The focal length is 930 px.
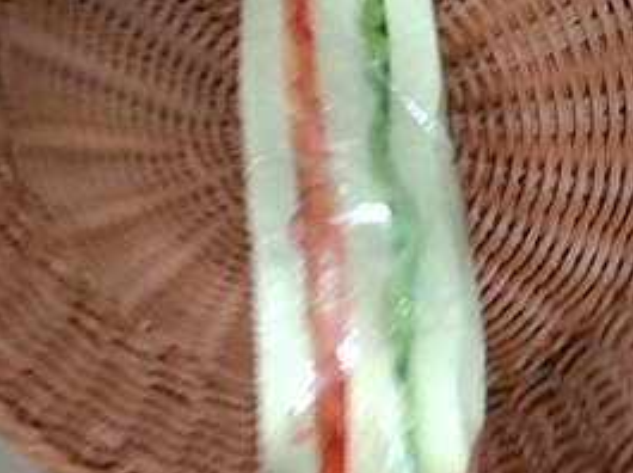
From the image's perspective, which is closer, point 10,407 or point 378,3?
point 378,3

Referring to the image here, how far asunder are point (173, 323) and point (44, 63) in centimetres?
10.0

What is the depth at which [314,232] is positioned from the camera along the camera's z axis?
216 millimetres

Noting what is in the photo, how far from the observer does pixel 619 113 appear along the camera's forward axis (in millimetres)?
264

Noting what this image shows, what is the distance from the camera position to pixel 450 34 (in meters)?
0.26

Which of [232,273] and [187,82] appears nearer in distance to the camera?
[187,82]

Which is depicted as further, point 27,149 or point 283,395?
point 27,149

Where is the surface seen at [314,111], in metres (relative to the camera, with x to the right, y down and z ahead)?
(0.000, -0.030, 0.226)

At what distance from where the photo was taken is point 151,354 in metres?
0.34

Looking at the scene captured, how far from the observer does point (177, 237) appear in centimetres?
31.6

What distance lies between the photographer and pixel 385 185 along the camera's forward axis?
21.9 centimetres

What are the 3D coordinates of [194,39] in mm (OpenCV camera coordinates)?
(-37, -60, 283)

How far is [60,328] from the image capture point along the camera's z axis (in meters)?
0.33

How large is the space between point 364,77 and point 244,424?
0.517ft

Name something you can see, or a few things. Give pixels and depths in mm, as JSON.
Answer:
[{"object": "sandwich", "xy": [359, 299], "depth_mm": 210}]

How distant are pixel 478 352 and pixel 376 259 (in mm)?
34

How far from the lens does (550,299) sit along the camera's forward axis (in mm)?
296

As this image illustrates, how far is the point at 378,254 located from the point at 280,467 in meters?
0.05
